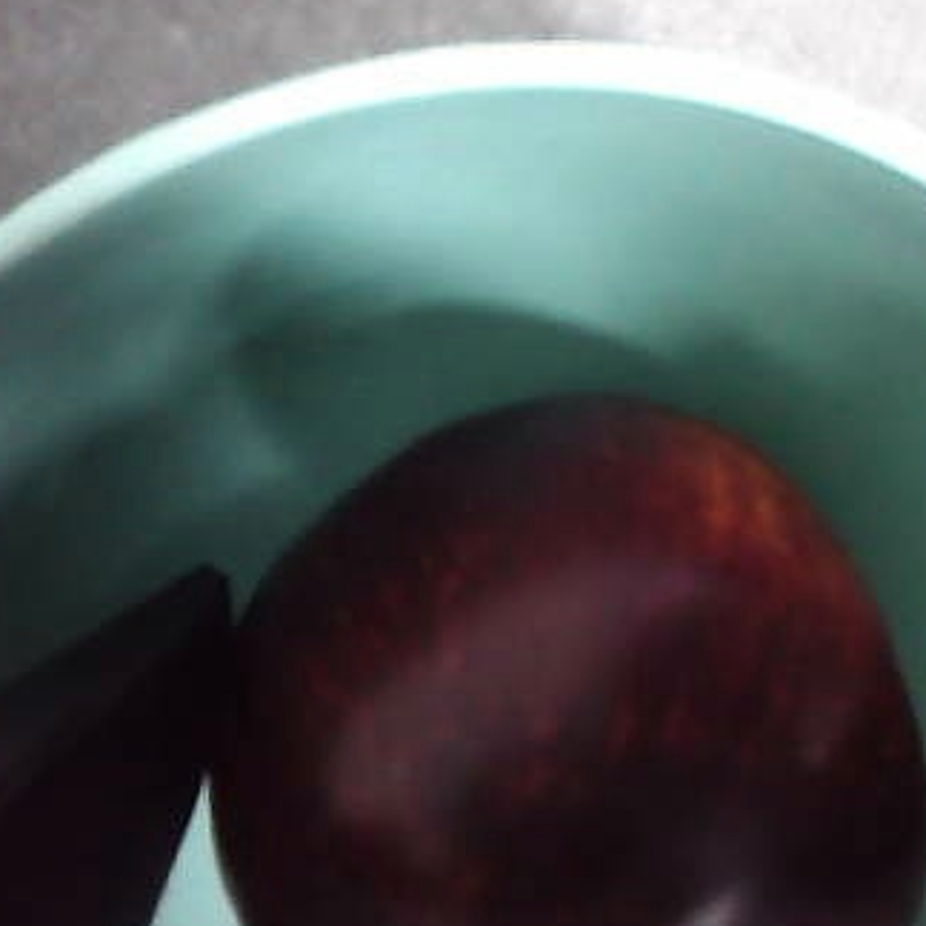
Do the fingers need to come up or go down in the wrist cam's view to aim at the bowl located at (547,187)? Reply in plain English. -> Up from the camera's view.
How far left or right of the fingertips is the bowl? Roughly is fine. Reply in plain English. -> Roughly 8 mm left for the bowl.
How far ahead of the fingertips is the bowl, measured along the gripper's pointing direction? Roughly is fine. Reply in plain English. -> 14 mm.
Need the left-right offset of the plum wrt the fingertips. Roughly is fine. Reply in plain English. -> I'd say 4 mm left.
